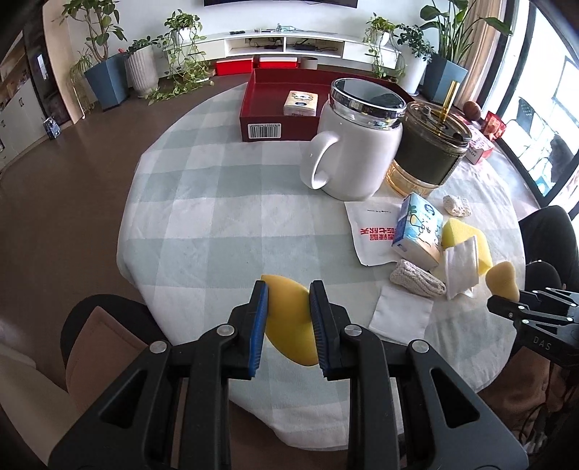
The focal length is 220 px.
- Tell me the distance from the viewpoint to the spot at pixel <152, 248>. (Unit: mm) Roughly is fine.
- 205 mm
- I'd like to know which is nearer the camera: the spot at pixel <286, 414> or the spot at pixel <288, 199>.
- the spot at pixel <286, 414>
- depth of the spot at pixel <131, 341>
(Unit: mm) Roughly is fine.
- 115 mm
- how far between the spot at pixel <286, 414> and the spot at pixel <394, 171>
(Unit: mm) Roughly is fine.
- 281 mm
